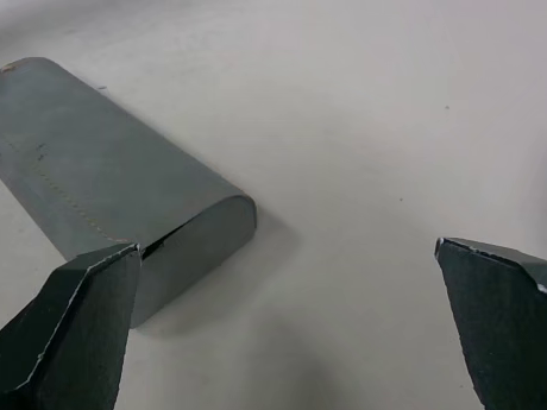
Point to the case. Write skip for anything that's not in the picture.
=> x=99, y=191
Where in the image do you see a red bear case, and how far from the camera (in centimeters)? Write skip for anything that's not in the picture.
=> skip
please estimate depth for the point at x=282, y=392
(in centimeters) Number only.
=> 12.8
